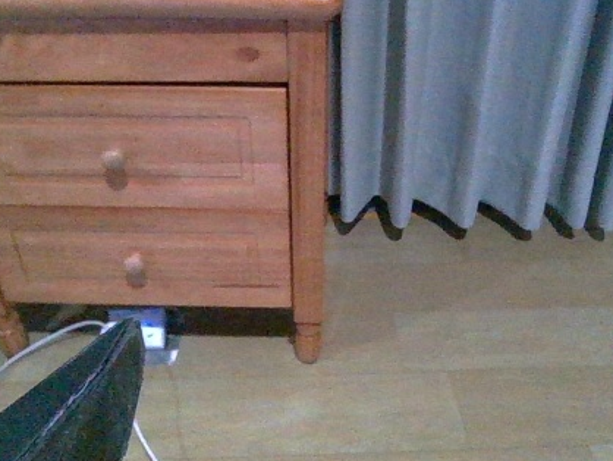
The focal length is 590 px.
How far from the camera would you say the surface at (316,351) is?
A. 817 mm B. 542 mm
A
If you stretched a string from the surface at (119,122) straight to the surface at (474,278), how long would it be?
A. 234 mm B. 1112 mm C. 393 mm D. 661 mm
D
quick q: the surface at (119,122) under 900 mm from the cam?
A. No B. Yes
B
Give the depth of the surface at (250,107) relative to the camera.
A. 1061 mm B. 616 mm
B
How far from the camera would you say the surface at (428,62) is?
A. 9516 mm B. 897 mm C. 1971 mm D. 4331 mm
B
